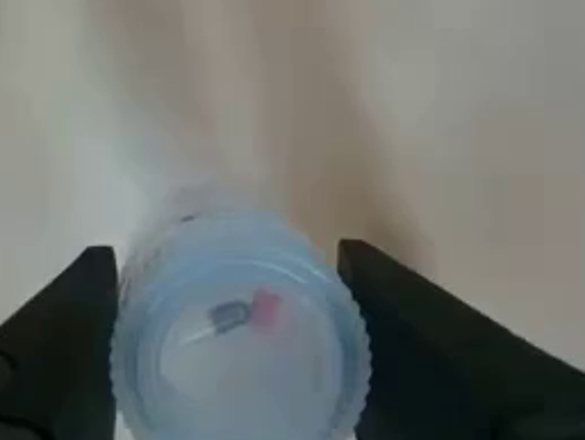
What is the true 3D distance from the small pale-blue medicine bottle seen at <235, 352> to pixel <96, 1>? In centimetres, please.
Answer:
Looks like 19cm.
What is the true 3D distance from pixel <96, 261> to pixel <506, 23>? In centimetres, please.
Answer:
Looks like 18cm.
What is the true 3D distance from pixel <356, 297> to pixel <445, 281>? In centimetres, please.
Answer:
Looks like 16cm.
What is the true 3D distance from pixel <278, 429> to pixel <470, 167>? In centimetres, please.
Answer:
Looks like 17cm.
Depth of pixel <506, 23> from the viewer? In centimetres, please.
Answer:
Looks like 24cm.
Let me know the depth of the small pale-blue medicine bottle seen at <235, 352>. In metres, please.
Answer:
Its depth is about 0.09m.
